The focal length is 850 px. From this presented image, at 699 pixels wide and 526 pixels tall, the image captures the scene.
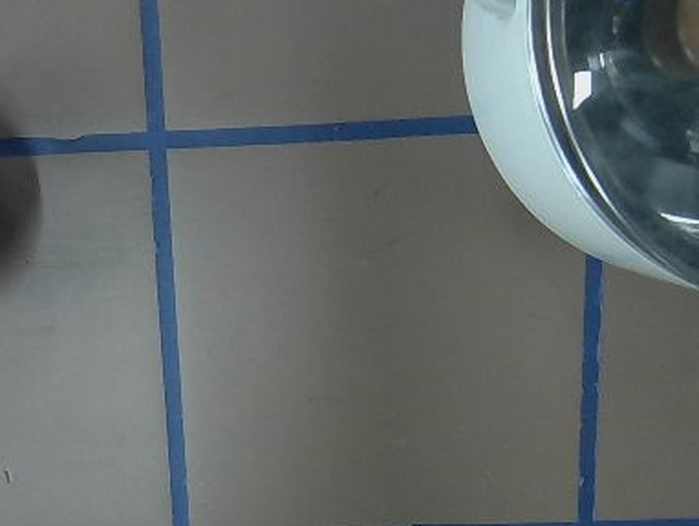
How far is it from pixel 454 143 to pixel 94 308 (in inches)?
8.75

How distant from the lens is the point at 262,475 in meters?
0.496

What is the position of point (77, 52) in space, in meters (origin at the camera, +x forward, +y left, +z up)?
(0.450, 0.147, 0.114)

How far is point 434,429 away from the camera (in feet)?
1.629

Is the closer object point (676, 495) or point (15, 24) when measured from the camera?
point (15, 24)

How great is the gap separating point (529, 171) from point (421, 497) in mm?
213

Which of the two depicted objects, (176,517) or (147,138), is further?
(176,517)

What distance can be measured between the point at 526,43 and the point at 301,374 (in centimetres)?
23.1

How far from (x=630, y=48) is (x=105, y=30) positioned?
27.0 centimetres

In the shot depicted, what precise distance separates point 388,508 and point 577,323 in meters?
0.153

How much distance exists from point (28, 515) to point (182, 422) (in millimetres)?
112

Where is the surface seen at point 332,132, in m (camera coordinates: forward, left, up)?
(0.465, 0.010, 0.071)

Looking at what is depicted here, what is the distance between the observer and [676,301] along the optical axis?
491mm

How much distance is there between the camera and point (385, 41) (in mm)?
459

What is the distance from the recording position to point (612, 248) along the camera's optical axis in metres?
0.387

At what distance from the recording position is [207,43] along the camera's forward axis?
453 mm

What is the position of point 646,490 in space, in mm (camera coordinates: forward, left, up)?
(510, -172, -133)

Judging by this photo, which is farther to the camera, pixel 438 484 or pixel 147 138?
pixel 438 484

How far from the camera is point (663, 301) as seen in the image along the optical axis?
0.491 meters

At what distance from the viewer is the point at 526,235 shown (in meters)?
0.480

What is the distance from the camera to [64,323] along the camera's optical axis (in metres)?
0.474
